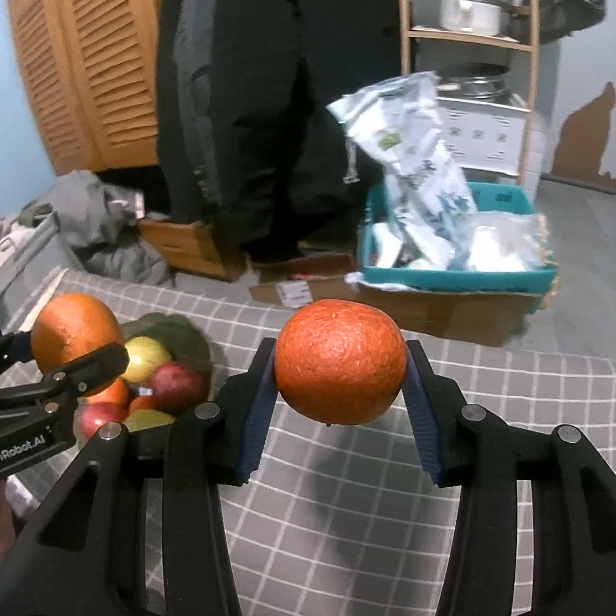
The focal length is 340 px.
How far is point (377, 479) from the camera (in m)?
0.297
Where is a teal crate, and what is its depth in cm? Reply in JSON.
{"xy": [490, 197], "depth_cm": 68.9}
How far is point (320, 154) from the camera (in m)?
0.639
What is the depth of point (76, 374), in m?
0.119
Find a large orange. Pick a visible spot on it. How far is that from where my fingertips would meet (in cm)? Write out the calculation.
Where the fingertips would meet: pixel (342, 357), depth ≈ 12.9 cm
Large orange: pixel (340, 353), depth ≈ 9.4 cm
Ahead = object depth - fingertip depth = 9.4 - 12.9 = -3.5 cm
Right of the fingertips ≈ -0.1 cm
Down from the fingertips ≈ -1.1 cm
Distance = sqrt(ahead^2 + right^2 + down^2) = sqrt((-3.5)^2 + (-0.1)^2 + (-1.1)^2) = 3.7 cm
